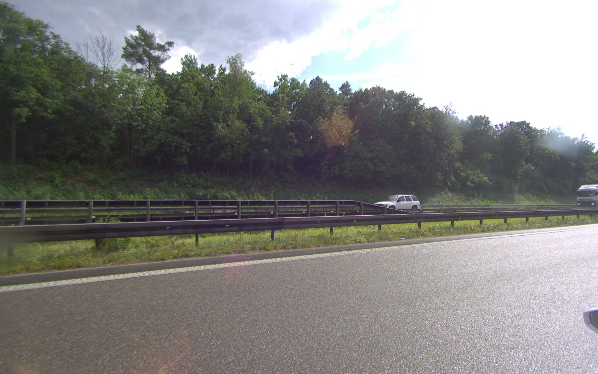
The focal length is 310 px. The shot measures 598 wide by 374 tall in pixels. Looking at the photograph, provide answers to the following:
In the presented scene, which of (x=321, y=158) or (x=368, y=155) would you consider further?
(x=368, y=155)

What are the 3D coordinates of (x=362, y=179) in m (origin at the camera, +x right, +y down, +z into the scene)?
(9.13, -1.48, 45.91)

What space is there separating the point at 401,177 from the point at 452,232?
131ft

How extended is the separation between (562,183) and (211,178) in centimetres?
8524

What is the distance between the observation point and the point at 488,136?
213 feet

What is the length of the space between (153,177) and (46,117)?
1053 cm

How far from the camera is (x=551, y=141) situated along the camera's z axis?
7949 centimetres

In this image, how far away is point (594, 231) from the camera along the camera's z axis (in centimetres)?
1207

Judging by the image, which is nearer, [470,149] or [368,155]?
[368,155]

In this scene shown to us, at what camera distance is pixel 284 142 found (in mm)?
45253

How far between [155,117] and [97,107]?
538cm

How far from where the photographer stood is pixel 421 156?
50285mm

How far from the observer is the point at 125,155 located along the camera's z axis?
103ft

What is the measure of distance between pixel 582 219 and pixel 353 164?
2880cm

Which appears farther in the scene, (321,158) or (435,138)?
(435,138)

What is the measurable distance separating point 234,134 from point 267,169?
607cm

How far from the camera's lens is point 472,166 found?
201ft

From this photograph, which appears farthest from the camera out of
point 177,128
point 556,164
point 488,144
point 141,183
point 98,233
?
point 556,164

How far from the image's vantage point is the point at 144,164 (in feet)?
109

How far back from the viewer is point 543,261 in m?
6.76

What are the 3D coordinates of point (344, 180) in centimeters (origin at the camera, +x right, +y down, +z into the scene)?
(637, -124, 4491)

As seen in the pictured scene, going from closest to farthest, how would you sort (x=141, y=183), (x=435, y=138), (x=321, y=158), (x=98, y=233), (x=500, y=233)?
(x=98, y=233) < (x=500, y=233) < (x=141, y=183) < (x=321, y=158) < (x=435, y=138)

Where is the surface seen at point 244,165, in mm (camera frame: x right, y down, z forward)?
(-7793, -3088, 41921)
